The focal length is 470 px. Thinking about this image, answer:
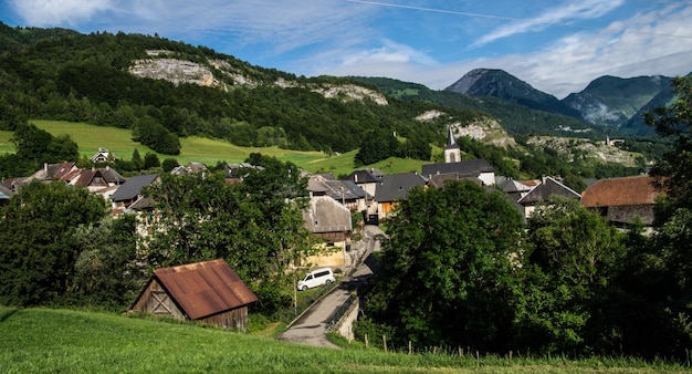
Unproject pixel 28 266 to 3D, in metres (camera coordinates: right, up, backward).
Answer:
(-19.30, -4.80, -28.50)

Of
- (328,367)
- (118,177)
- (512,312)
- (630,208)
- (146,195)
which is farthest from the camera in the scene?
(118,177)

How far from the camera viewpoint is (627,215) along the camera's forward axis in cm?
4256

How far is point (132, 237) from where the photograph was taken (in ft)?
104

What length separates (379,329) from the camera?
2861 centimetres

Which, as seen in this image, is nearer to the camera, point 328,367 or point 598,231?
point 328,367

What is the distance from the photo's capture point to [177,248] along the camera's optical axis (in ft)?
99.6

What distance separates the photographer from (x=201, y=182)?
31.1 meters

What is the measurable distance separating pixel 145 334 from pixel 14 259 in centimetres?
1559

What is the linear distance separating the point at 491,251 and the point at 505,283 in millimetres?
1994

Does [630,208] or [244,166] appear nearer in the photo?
[630,208]

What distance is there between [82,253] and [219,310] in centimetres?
1157

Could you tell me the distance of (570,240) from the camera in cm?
2772

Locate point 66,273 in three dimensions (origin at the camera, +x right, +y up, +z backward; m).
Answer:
(-18.05, -5.61, -30.34)

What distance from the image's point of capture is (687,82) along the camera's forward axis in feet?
48.1

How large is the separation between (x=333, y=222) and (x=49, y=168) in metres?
56.1

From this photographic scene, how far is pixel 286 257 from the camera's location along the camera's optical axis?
30.7 m

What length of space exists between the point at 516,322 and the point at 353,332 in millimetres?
9496

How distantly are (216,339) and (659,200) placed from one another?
25.8m

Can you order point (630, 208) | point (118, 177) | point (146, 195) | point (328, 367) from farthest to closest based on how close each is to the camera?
point (118, 177), point (630, 208), point (146, 195), point (328, 367)

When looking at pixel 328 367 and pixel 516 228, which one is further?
pixel 516 228

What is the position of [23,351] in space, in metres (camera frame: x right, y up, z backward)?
(-10.34, -5.27, -15.06)

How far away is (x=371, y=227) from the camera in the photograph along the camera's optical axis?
67.4m
